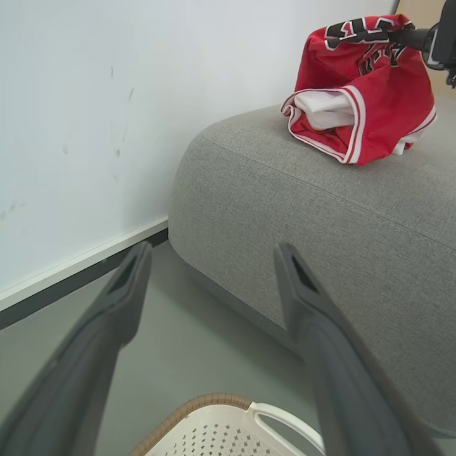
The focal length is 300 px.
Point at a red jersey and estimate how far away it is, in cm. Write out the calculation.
Location: (368, 107)
Opposite edges: (334, 25), (374, 160)
Size in pixels = sqrt((374 - 334)^2 + (160 - 25)^2) = 141 px
Real size ≈ 18.2 cm
Depth = focal length * real size / size in pixels = 300 * 18.2 / 141 = 38.7 cm
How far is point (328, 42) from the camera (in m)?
0.385
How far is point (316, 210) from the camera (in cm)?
37.2
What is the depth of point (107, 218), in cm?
56.7
